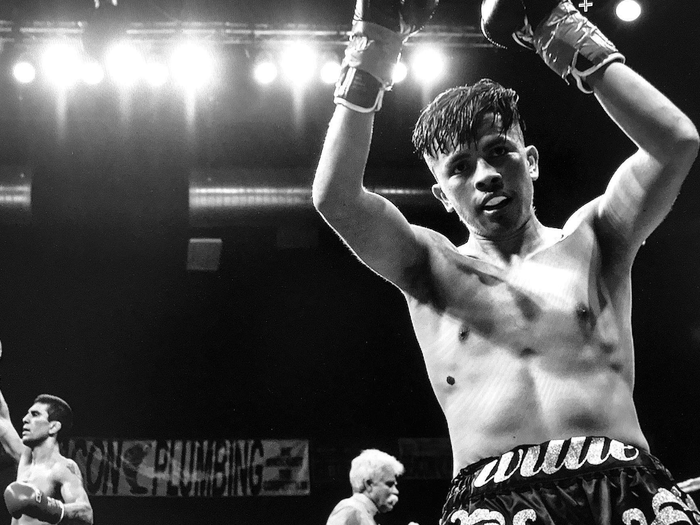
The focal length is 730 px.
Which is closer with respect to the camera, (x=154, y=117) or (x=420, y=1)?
(x=420, y=1)

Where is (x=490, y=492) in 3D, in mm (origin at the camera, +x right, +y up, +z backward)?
(197, -323, -1036)

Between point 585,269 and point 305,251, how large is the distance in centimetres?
420

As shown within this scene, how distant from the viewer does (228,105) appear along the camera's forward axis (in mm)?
4387

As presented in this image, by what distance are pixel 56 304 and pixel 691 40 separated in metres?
4.34

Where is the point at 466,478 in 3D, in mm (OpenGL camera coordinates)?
(171, -317, -1086)

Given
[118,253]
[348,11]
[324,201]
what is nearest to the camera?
[324,201]

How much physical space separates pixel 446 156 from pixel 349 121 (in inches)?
8.5

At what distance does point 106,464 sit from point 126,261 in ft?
4.51

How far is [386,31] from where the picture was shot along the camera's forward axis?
3.78 feet

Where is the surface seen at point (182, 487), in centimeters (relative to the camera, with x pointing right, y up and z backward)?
(-113, -152, -499)

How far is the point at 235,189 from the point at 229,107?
59cm

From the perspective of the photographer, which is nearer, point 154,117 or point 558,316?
point 558,316

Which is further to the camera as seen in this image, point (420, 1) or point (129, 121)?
point (129, 121)

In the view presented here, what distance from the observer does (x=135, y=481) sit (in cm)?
494

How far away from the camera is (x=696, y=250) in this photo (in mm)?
4229

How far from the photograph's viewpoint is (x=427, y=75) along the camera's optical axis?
3.86 meters

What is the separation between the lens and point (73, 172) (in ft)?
16.0

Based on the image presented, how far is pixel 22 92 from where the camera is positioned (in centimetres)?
425

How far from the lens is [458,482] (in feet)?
3.61

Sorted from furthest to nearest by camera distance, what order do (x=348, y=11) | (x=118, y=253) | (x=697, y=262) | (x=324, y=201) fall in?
(x=118, y=253), (x=697, y=262), (x=348, y=11), (x=324, y=201)

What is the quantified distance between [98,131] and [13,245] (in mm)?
1141

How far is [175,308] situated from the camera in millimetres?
5252
